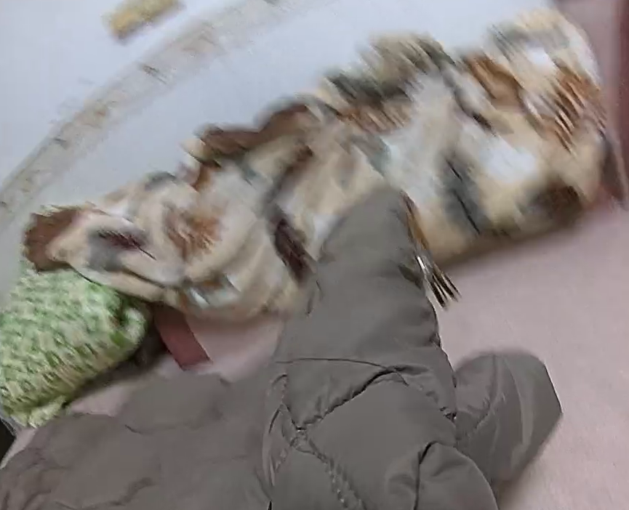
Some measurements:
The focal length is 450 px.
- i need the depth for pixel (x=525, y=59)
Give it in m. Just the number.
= 0.603
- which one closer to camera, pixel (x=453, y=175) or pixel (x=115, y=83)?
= pixel (x=453, y=175)
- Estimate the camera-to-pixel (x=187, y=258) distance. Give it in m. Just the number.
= 0.706
